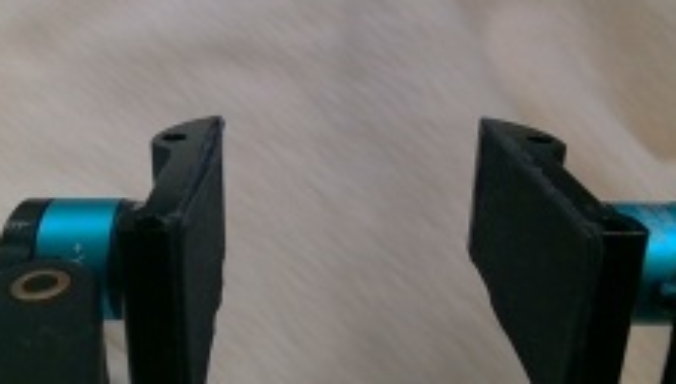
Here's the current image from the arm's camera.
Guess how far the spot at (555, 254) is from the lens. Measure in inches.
3.2 inches
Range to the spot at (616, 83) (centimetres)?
24.7 centimetres
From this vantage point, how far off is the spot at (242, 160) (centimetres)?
19.4 centimetres
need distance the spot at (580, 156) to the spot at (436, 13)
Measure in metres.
0.072 metres
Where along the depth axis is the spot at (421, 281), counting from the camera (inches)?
7.2 inches
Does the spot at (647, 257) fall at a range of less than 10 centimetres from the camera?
Yes
